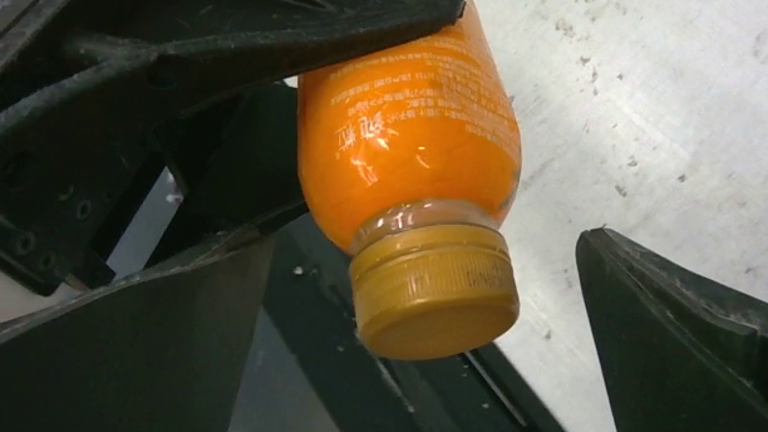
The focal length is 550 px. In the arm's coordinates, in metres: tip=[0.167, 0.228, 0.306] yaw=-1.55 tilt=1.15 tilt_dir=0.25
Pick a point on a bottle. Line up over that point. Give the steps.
Bottle: pixel (408, 126)
Going straight down, the gripper lands at: (421, 232)
Gap right in the image: about 0.008 m, after correcting for the viewing angle (in raw pixels, the point is left of the landing spot)
Gap up in the image: about 0.023 m
Image right, in the arm's axes = (cos(yaw), sin(yaw)) = (cos(-1.55), sin(-1.55)) = (0.021, -1.000)
Image up, in the arm's axes = (-sin(yaw), cos(yaw)) = (1.000, 0.021)
Move = gap right * image right + gap up * image up = 0.008 * (0.021, -1.000) + 0.023 * (1.000, 0.021) = (0.023, -0.008) m
New position = tip + move = (0.167, 0.228) + (0.023, -0.008) = (0.190, 0.220) m
Distance to move = sqrt(0.023^2 + (-0.008)^2) = 0.024 m
Lined up before the move (within 0.02 m)? 0.024 >= 0.02, so no
